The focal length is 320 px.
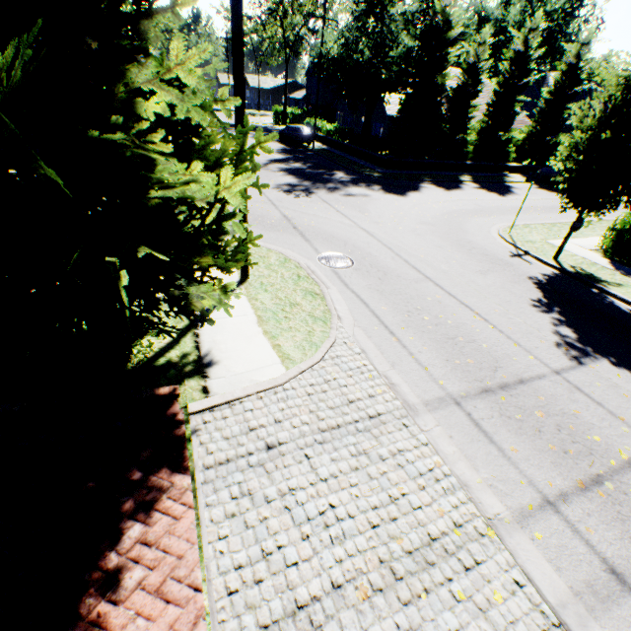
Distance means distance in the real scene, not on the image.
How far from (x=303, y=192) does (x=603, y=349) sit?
13668mm

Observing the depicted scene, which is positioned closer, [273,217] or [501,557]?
[501,557]

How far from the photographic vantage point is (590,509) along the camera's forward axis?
423cm

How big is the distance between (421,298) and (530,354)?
9.12ft

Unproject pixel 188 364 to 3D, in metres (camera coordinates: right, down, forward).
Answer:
(-2.24, 0.86, 5.57)

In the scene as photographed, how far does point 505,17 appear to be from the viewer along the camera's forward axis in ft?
220

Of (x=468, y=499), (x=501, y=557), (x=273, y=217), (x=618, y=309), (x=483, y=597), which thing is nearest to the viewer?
(x=483, y=597)

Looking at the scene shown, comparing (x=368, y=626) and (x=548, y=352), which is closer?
(x=368, y=626)

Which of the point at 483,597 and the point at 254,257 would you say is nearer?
the point at 483,597

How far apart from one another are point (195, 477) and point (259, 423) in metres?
1.09

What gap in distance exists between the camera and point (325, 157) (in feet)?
86.2

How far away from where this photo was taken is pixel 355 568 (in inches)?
134

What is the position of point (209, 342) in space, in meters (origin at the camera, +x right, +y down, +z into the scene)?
(-2.04, 0.52, 6.08)

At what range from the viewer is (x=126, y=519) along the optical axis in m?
3.53

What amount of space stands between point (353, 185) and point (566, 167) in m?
10.6

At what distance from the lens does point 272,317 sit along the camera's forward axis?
273 inches

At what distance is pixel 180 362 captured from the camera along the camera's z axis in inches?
221

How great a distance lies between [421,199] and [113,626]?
19175 mm

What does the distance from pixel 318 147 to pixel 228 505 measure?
33.0 m

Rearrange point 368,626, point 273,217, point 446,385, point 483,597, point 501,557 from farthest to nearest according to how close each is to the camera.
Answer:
point 273,217 > point 446,385 > point 501,557 > point 483,597 > point 368,626

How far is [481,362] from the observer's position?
6535 mm

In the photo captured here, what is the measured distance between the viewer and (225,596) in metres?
3.15

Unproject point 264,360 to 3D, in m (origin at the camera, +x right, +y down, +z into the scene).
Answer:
(-0.94, 0.83, 5.83)
